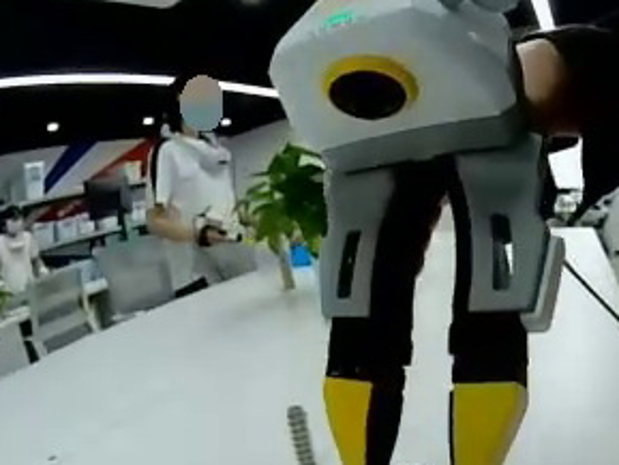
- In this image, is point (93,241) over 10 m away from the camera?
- no
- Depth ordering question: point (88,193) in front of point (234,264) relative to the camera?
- no
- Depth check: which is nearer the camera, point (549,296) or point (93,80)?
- point (549,296)
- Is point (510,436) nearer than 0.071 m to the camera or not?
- no
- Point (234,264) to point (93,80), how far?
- 3.35 m
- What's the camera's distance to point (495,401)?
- 0.12 m
